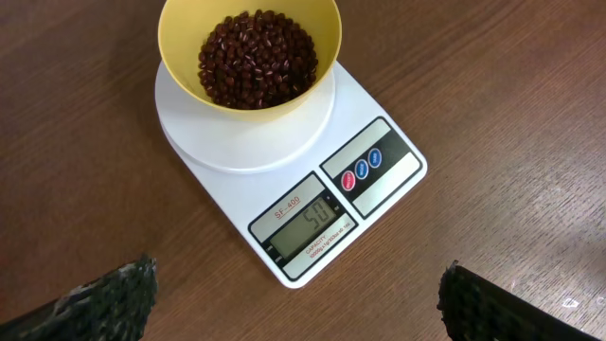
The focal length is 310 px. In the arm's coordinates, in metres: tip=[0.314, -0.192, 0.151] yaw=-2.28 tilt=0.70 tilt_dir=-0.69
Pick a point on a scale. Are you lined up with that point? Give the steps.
Scale: pixel (379, 203)
Going straight down, the gripper lands at: (305, 261)
Gap right in the picture ≈ 0.059 m
Gap up in the picture ≈ 0.045 m
Picture right, in the arm's axes = (cos(yaw), sin(yaw)) = (cos(-2.28), sin(-2.28)) = (-0.651, -0.759)
Picture up, in the arm's axes = (-sin(yaw), cos(yaw)) = (0.759, -0.651)
Move = gap right × picture right + gap up × picture up = 0.059 × (-0.651, -0.759) + 0.045 × (0.759, -0.651) = (-0.004, -0.074) m
New position = tip + move = (0.314, -0.192) + (-0.004, -0.074) = (0.310, -0.266) m
Length of the move = √((-0.004)² + (-0.074)²) = 0.074 m
Lined up (within 0.02 m)? 0.074 ≥ 0.02, so no
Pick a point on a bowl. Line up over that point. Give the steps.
Bowl: pixel (327, 39)
Going straight down, the gripper lands at: (305, 261)
Gap right in the picture ≈ 0.015 m
Gap up in the picture ≈ 0.156 m
Picture right, in the arm's axes = (cos(yaw), sin(yaw)) = (cos(-2.28), sin(-2.28)) = (-0.651, -0.759)
Picture up, in the arm's axes = (-sin(yaw), cos(yaw)) = (0.759, -0.651)
Move = gap right × picture right + gap up × picture up = 0.015 × (-0.651, -0.759) + 0.156 × (0.759, -0.651) = (0.109, -0.113) m
New position = tip + move = (0.314, -0.192) + (0.109, -0.113) = (0.423, -0.305) m
Length of the move = √(0.109² + (-0.113)²) = 0.157 m
Lined up before the move (within 0.02 m)? 0.157 ≥ 0.02, so no
